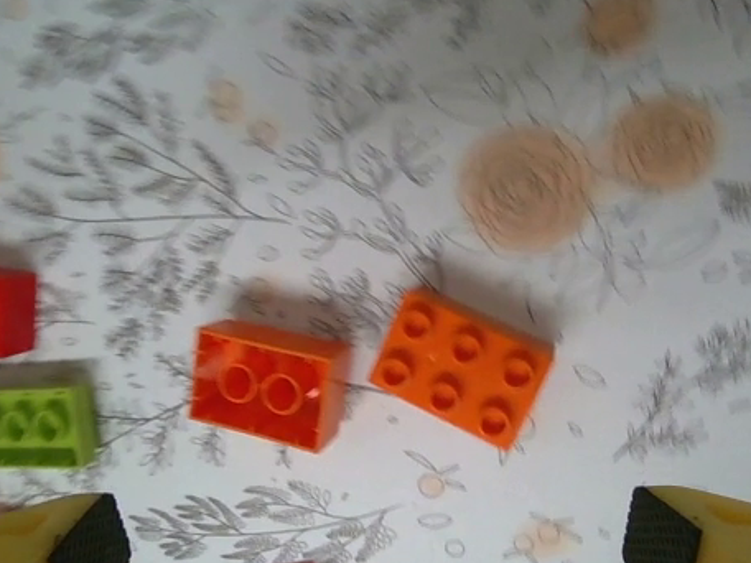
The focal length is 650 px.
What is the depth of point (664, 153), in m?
0.186
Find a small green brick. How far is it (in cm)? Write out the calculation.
Position in the image: (43, 427)
Endpoints: (21, 391), (24, 467)
Size in the image = sqrt((24 - 21)^2 + (467 - 391)^2) = 76 px
Actual size: about 3.0 cm
Depth = focal length * actual size / size in the image = 650 * 3.0 / 76 = 25.7 cm
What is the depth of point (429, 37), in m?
0.202
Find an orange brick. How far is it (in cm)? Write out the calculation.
Position in the image: (457, 364)
Endpoints: (389, 334), (533, 400)
Size in the image = sqrt((533 - 389)^2 + (400 - 334)^2) = 158 px
Actual size: about 4.6 cm
Depth = focal length * actual size / size in the image = 650 * 4.6 / 158 = 18.9 cm
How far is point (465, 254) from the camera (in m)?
0.206
